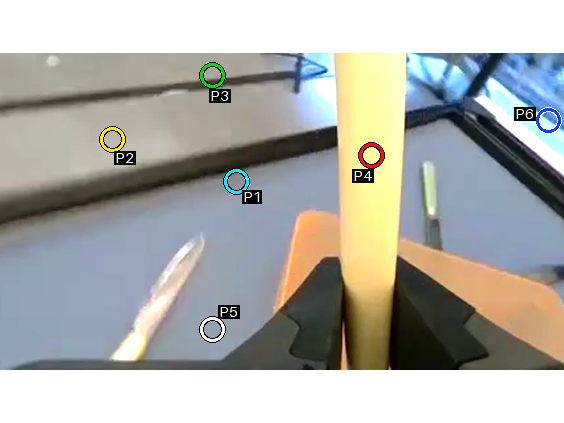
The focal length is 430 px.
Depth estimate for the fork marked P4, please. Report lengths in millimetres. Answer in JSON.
{"estimate_mm": 73}

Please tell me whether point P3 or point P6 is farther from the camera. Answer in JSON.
{"estimate": "point P6"}

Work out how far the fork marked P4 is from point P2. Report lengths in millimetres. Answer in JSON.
{"estimate_mm": 1760}

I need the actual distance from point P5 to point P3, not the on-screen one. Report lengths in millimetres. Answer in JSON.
{"estimate_mm": 2033}

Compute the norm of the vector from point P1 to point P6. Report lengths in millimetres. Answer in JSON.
{"estimate_mm": 3104}

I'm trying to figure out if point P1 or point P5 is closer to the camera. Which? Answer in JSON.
{"estimate": "point P5"}

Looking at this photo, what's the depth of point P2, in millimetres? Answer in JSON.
{"estimate_mm": 1684}

